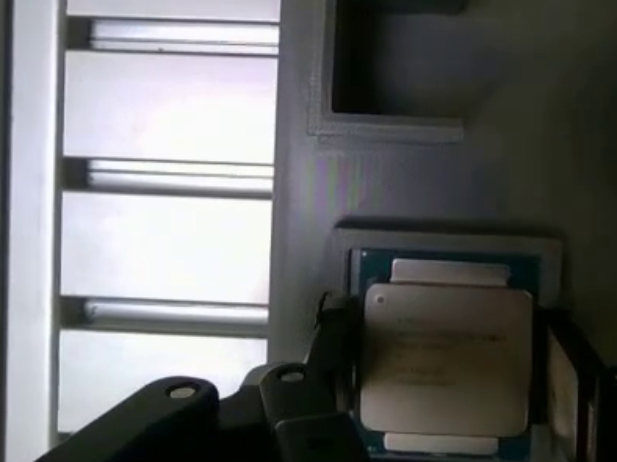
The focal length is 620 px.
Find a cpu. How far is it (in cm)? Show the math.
Location: (448, 353)
Endpoints: (438, 461), (447, 237)
Apparent size = sqrt((447 - 438)^2 + (461 - 237)^2) = 224 px
True size: about 5.8 cm
Depth = focal length * true size / apparent size = 620 * 5.8 / 224 = 16.1 cm
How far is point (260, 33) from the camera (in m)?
0.172
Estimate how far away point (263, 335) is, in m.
0.174
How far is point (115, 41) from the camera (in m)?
0.174
